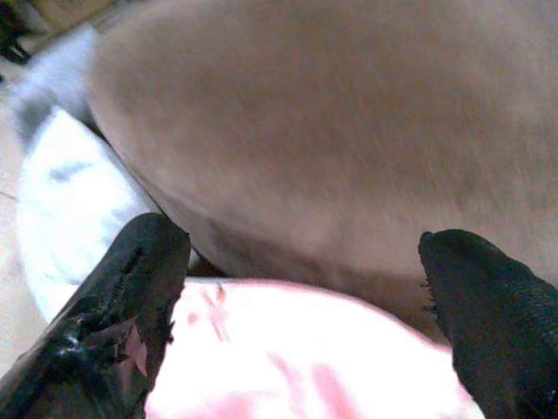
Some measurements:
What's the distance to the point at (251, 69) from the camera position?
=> 33 centimeters
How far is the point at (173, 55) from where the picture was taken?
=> 38 centimeters
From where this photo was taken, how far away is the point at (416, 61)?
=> 30 centimeters
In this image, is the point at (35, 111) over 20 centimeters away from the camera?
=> yes
